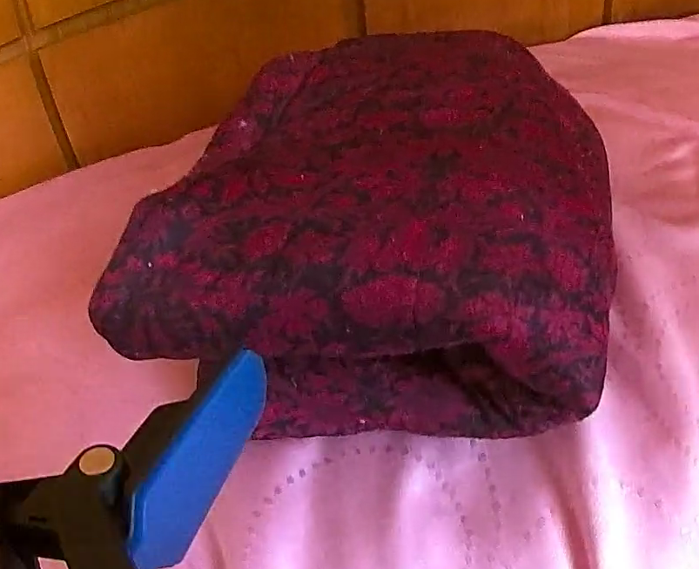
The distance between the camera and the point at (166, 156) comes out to 530 millimetres.
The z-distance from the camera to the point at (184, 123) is 578 millimetres.
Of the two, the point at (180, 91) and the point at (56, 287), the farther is the point at (180, 91).
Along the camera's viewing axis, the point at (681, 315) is 250 millimetres out.
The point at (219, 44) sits 533 millimetres from the camera.
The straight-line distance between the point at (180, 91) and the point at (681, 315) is 533 millimetres.
